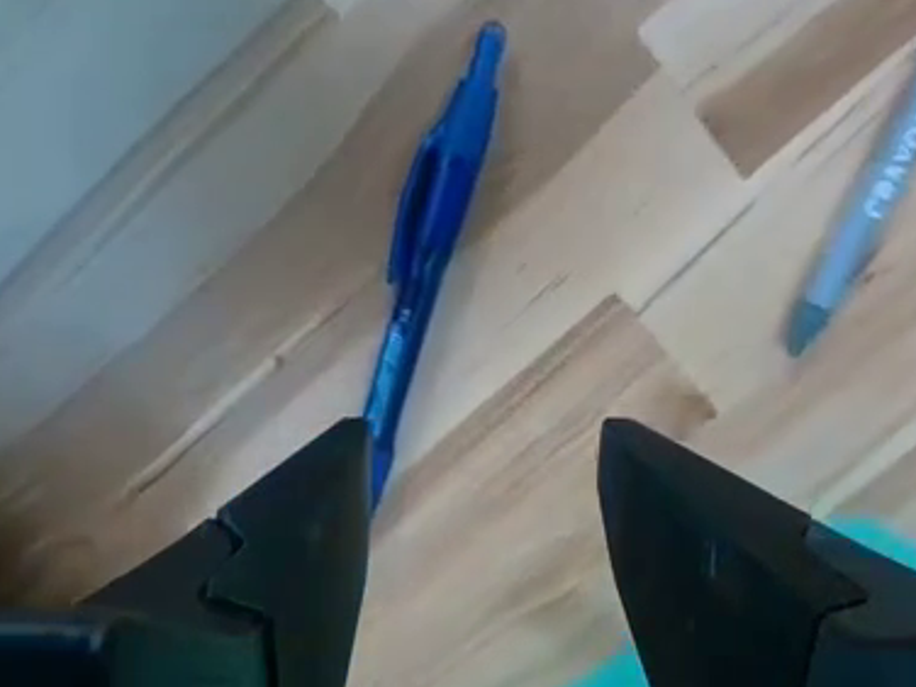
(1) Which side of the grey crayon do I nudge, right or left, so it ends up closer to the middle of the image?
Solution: Right.
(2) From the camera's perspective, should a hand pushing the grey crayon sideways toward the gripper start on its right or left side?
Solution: Right.
